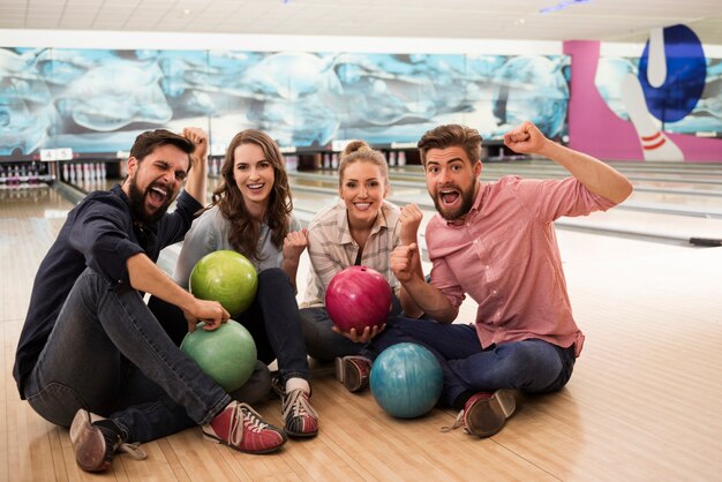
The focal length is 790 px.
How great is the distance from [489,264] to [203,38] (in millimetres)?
9508

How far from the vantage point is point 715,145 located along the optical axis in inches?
440

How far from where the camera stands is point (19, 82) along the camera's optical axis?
32.0 ft

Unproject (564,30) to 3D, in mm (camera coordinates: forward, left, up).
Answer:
(11586, -3002, 3104)

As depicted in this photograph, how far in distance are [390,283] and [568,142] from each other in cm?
1180

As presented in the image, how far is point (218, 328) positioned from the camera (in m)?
1.88

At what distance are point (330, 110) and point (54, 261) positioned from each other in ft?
33.4

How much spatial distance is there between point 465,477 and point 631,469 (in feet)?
1.11

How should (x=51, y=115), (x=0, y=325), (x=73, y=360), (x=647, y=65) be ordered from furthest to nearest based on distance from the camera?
1. (x=647, y=65)
2. (x=51, y=115)
3. (x=0, y=325)
4. (x=73, y=360)

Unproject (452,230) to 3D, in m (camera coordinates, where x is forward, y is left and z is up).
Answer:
(2.07, -0.24, 0.03)

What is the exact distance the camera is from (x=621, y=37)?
12609mm

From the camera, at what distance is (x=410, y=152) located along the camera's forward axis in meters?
13.0

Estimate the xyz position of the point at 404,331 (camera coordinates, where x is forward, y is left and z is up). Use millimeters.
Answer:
(2133, -117, -246)

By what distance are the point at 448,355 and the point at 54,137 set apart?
360 inches

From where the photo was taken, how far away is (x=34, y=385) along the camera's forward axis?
173cm

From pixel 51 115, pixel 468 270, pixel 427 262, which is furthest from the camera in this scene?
pixel 51 115

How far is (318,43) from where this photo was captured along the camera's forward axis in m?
11.5

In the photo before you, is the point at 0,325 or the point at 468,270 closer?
the point at 468,270

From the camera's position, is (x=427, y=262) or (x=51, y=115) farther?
(x=51, y=115)

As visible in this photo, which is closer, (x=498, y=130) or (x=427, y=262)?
(x=427, y=262)

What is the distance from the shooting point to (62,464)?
66.4 inches

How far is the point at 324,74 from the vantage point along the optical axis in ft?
38.2

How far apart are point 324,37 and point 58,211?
5770mm
